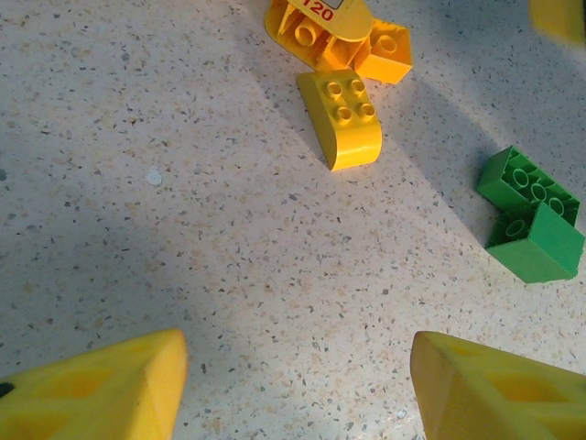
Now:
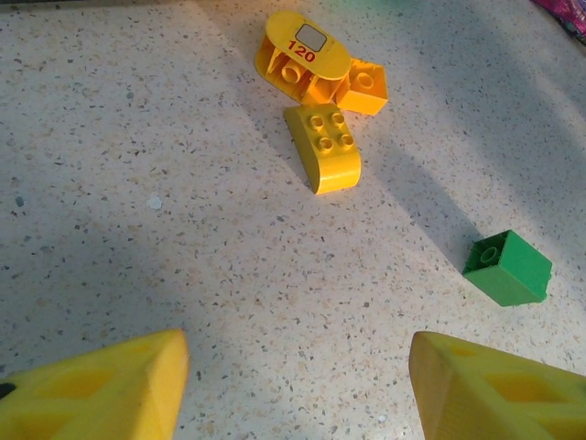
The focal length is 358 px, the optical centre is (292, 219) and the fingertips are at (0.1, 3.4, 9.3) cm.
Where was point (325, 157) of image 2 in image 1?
[343, 128]
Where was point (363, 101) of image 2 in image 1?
[384, 67]
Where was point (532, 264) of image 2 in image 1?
[563, 239]
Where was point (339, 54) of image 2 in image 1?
[359, 12]
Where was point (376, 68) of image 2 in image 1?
[400, 30]
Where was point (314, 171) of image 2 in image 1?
[331, 145]
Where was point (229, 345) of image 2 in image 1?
[236, 335]
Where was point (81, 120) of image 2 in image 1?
[71, 84]
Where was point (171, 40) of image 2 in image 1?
out of view
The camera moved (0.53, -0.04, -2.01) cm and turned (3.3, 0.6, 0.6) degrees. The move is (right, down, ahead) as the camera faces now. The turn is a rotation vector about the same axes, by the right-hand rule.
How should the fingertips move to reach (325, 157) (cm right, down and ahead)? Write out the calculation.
Match in image 1: (343, 128)
Lens distortion: small
Corrected for the turn = (343, 128) rotated by (-3.3, -0.6, -0.6) degrees = (338, 149)
Disparity in x = 338 - 325 = 13 px
Pixels from centre = 338 - 292 = 46 px
Depth = (focal length * move right - pixels from centre * move ahead) / disparity = (358 * 0.53 - 46 * (-2.01)) / 13 = (189.74 - (-92.46)) / 13 = 282.2 / 13 = 21.7 cm
Right of the camera = (x - centre x) * depth / focal length = (325 - 292) * 21.7 / 358 = 2.0 cm
Down from the camera = (y - centre y) * depth / focal length = (157 - 219) * 21.7 / 358 = -3.8 cm
Offset = (right, down, depth) - fingertips = (2.0, -3.8, 21.7) - (0.1, 3.4, 9.3) = (1.9, -7.2, 12.4) cm
Would the fingertips close on that exact spot? no
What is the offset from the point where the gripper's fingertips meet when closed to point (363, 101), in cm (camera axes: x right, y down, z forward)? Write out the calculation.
Match in image 1: (384, 67)
Lens distortion: small
Corrected for the turn = (384, 67) rotated by (-3.3, -0.6, -0.6) degrees = (377, 90)
Disparity in x = 377 - 363 = 14 px
Pixels from centre = 377 - 292 = 85 px
Depth = (focal length * move right - pixels from centre * move ahead) / disparity = (358 * 0.53 - 85 * (-2.01)) / 14 = (189.74 - (-170.85)) / 14 = 360.59 / 14 = 25.8 cm
Right of the camera = (x - centre x) * depth / focal length = (363 - 292) * 25.8 / 358 = 5.1 cm
Down from the camera = (y - centre y) * depth / focal length = (101 - 219) * 25.8 / 358 = -8.5 cm
Offset = (right, down, depth) - fingertips = (5.1, -8.5, 25.8) - (0.1, 3.4, 9.3) = (5.0, -11.9, 16.5) cm
Would the fingertips close on that exact spot? no
